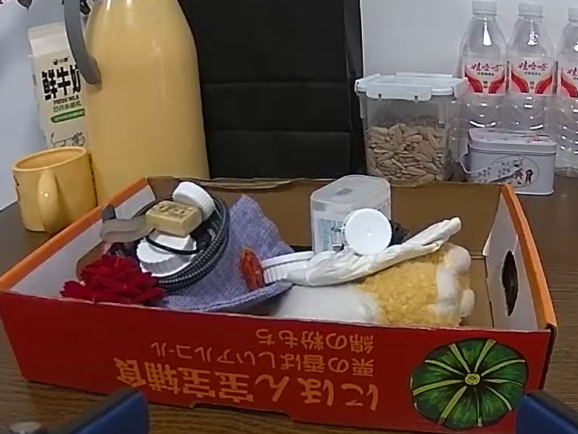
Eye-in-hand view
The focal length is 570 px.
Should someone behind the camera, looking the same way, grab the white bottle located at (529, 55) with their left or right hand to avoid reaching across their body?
Right.

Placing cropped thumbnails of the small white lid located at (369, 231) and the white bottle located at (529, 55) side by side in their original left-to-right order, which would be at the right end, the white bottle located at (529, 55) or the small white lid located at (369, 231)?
The white bottle.

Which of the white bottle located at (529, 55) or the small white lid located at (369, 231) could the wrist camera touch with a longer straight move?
The white bottle.

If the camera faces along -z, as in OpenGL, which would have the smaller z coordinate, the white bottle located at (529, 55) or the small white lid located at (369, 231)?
The white bottle.

